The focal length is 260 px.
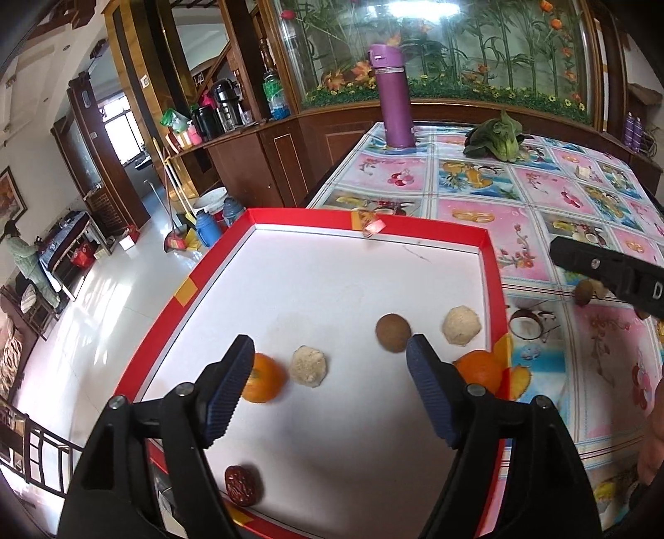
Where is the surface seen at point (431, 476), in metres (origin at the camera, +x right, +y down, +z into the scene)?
(0.057, 0.113, 0.100)

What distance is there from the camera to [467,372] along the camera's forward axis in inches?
4.61

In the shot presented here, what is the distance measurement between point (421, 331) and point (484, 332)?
4.9cm

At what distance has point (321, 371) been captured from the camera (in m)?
0.152

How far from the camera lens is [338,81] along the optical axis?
3.497 ft

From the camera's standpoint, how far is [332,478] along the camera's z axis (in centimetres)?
11.0

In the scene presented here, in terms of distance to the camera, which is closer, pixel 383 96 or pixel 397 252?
pixel 397 252

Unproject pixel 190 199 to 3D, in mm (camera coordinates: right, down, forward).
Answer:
(-1115, -596, 1779)

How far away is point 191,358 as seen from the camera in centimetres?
18.2

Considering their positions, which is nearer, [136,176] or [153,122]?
[153,122]

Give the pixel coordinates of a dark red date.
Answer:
[241, 484]

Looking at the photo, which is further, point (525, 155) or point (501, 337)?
point (525, 155)

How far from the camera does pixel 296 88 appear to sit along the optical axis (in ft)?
3.722

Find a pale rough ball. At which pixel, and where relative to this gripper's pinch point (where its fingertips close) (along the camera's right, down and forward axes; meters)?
(307, 367), offset (-0.013, 0.023, 0.019)

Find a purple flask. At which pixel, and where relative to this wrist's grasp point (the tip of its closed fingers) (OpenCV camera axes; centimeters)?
(394, 99), offset (12.3, -36.3, 26.0)

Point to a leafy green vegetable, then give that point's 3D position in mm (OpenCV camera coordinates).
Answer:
[499, 138], at (295, -233, 323)

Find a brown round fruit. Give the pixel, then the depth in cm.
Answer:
[392,333], 15.4 cm

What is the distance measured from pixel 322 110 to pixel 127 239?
265.1cm

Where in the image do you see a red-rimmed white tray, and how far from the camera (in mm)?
(489, 265), 183 mm

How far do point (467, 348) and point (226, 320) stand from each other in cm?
19.2

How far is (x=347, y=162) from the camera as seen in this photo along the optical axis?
405mm

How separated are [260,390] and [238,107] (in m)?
1.733

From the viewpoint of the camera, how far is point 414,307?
186 millimetres
